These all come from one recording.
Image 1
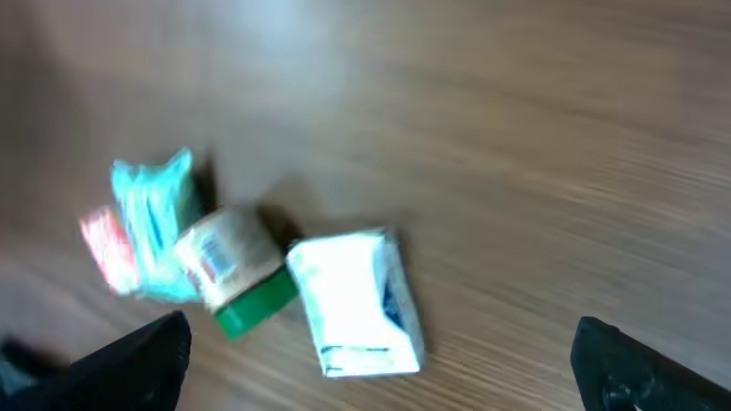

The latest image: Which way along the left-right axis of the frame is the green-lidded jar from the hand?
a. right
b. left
b
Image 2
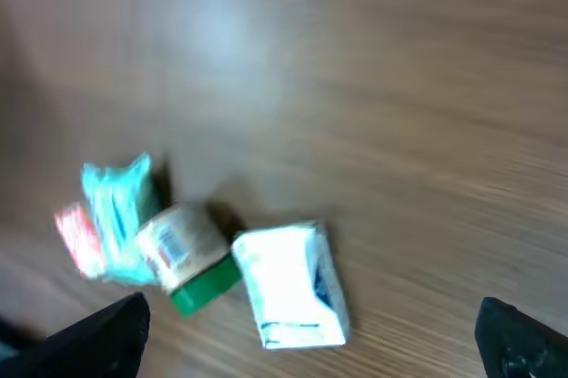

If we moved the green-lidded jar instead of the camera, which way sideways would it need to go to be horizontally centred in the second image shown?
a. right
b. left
a
